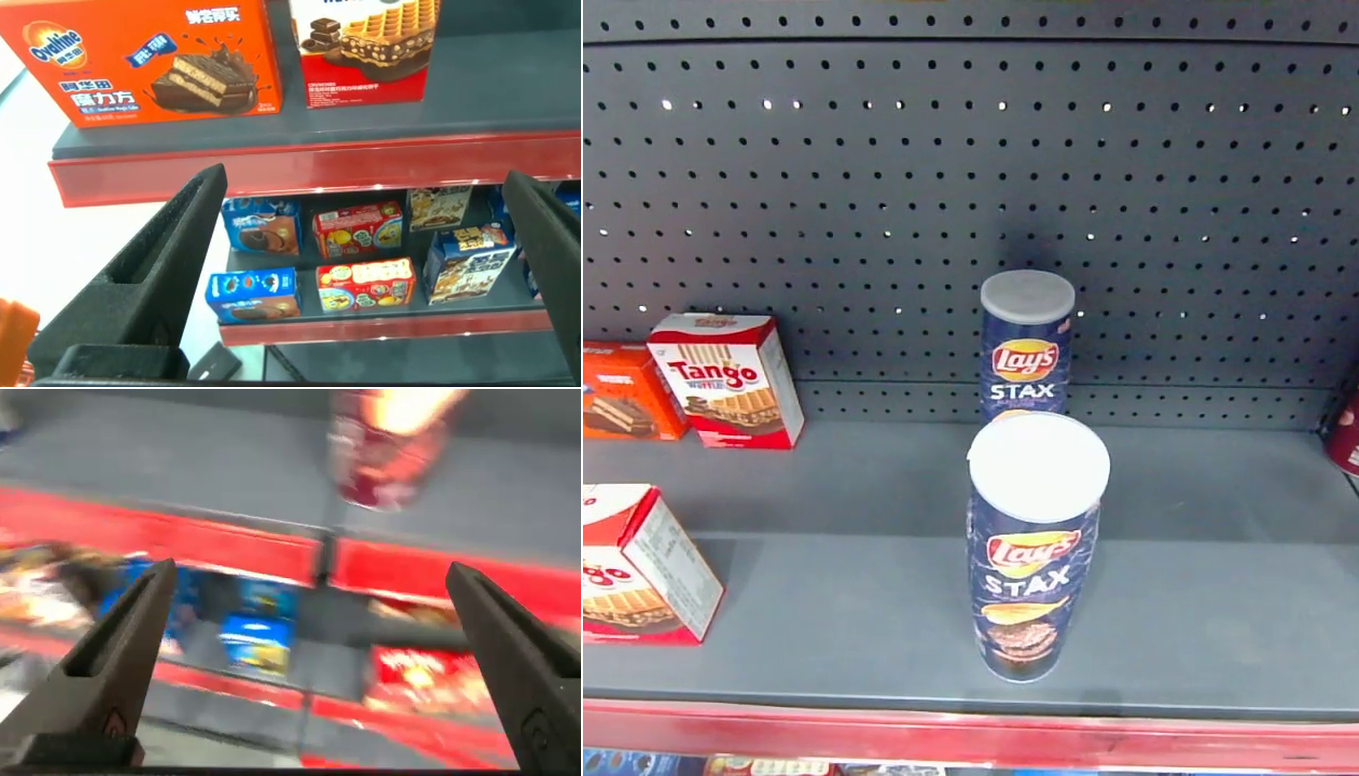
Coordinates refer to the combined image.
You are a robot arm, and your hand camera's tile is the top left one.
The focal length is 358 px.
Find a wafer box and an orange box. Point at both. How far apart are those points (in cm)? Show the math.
Wafer box: at (363, 49), depth ≈ 23.9 cm
Orange box: at (152, 60), depth ≈ 23.3 cm
Gap across the image ≈ 14.0 cm
Depth gap = 23.9 − 23.3 = 0.6 cm
Straight-line distance = √(gap across the image² + depth gap²) = √(14.0² + 0.6²) = 14.0 cm
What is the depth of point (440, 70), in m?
0.309
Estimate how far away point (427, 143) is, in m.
0.265
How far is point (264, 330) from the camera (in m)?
0.561
